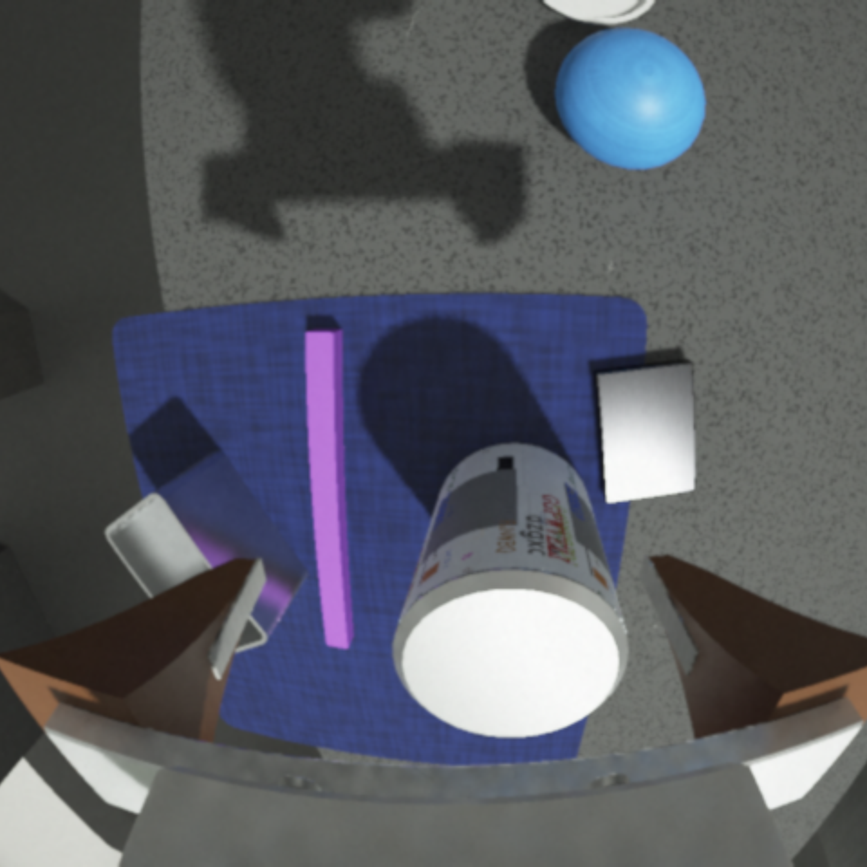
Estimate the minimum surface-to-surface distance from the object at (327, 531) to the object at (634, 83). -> 129mm
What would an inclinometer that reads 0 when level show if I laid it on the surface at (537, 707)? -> 0 degrees
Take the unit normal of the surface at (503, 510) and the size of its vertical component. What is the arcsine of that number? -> 0 degrees
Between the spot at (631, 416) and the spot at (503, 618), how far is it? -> 119mm
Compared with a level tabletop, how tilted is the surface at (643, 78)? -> 7 degrees
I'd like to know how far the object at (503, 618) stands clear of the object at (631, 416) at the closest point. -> 8mm
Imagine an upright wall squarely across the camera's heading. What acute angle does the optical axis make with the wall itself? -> 21 degrees
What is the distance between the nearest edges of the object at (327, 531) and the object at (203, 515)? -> 12mm
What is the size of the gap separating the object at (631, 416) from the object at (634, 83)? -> 84mm
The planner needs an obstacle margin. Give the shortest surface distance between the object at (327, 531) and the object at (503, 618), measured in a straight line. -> 49mm
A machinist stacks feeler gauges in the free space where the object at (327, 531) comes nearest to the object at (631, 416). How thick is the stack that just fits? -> 115mm
